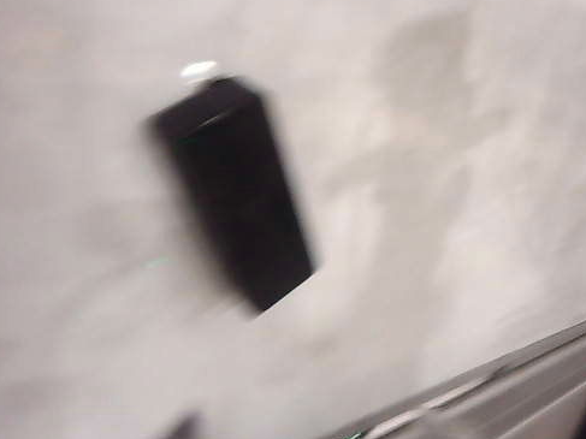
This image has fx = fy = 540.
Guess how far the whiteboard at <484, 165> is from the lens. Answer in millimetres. From the lens, the whiteboard at <484, 165> is about 443 mm away.
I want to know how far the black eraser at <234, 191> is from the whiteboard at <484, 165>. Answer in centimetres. The whiteboard at <484, 165> lies at a distance from the black eraser at <234, 191> of about 24.8 cm.
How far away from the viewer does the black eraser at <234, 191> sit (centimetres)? From the lens, the black eraser at <234, 191> is about 25.4 cm away.
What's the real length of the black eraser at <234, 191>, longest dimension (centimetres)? The actual length of the black eraser at <234, 191> is close to 12.0 cm.
